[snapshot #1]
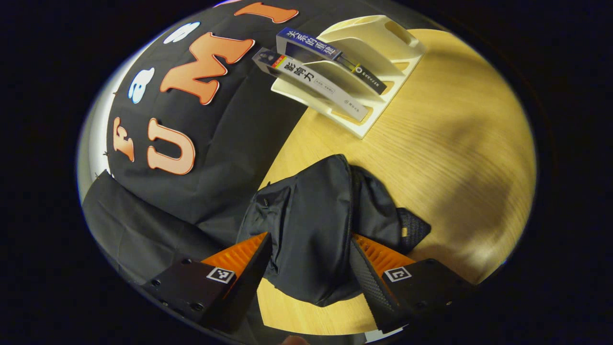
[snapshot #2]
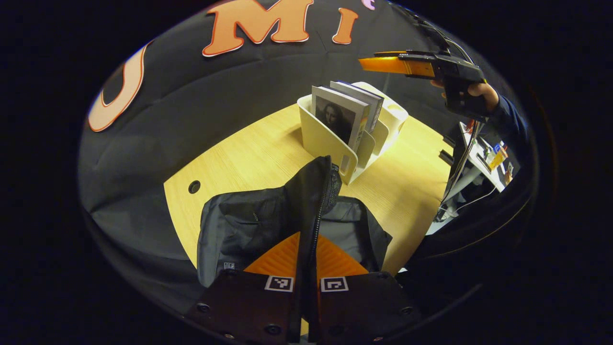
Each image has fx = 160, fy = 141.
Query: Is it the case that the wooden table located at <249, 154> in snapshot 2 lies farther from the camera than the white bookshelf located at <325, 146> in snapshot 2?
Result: Yes
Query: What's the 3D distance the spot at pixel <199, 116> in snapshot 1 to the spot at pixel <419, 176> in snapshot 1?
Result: I get 77.1 centimetres.
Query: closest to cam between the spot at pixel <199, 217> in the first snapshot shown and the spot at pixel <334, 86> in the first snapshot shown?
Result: The spot at pixel <334, 86> in the first snapshot shown, it seems.
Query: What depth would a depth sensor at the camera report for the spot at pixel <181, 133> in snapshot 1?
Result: I'd say 52.2 centimetres.
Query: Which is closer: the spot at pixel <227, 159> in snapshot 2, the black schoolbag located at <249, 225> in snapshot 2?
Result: The nearer one is the black schoolbag located at <249, 225> in snapshot 2.
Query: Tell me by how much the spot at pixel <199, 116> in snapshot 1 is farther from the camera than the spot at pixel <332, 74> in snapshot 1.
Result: Depth difference is 29.5 centimetres.
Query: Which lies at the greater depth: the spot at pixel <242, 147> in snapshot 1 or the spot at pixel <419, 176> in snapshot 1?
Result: The farther one is the spot at pixel <242, 147> in snapshot 1.
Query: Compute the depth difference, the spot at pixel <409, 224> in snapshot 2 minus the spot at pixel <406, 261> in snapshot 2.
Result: It's 6.6 centimetres farther away.
